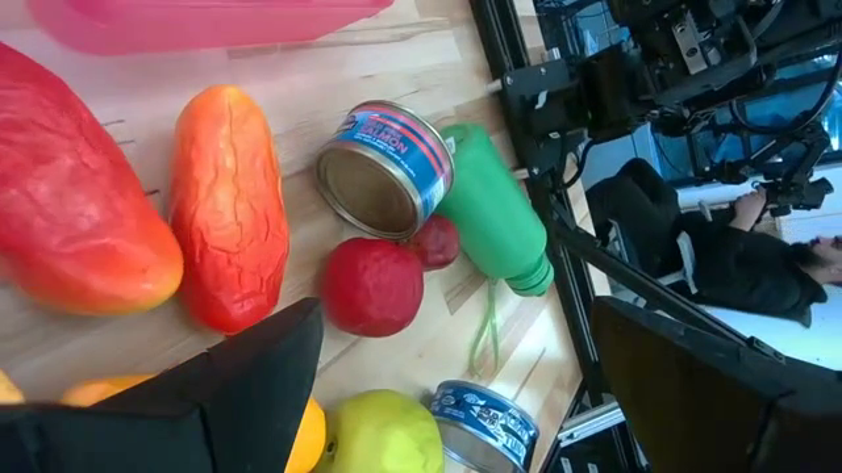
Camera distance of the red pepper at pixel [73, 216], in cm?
14.7 cm
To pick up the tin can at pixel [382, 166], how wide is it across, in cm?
7.6 cm
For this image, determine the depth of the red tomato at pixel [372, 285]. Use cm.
25.2 cm
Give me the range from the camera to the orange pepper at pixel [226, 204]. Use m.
0.191 m
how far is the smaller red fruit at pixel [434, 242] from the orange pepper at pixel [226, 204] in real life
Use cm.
16.4 cm
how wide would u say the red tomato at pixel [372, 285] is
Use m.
0.064 m
